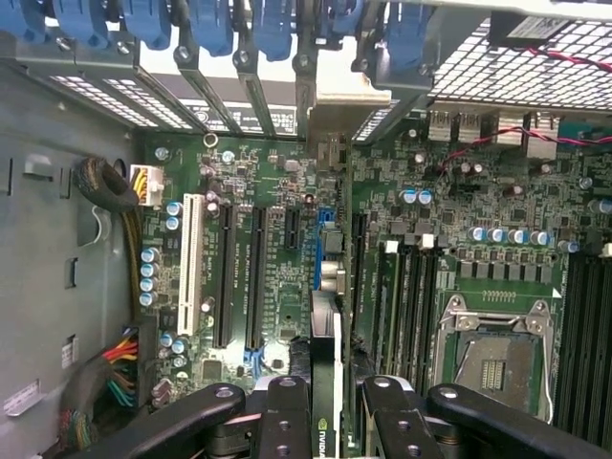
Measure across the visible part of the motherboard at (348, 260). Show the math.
True size ≈ 26.9 cm
Edges: (147, 248), (566, 275)
Size in pixels = sqrt((566 - 147)^2 + (275 - 248)^2) = 420 px
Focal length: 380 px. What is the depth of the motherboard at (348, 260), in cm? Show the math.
Depth = focal length * true size / size in pixels = 380 * 26.9 / 420 = 24.3 cm
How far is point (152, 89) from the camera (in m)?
0.153
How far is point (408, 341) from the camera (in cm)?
24.0
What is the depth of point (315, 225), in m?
0.239
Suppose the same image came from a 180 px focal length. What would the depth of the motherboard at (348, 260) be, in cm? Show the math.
Depth = focal length * true size / size in pixels = 180 * 26.9 / 420 = 11.5 cm
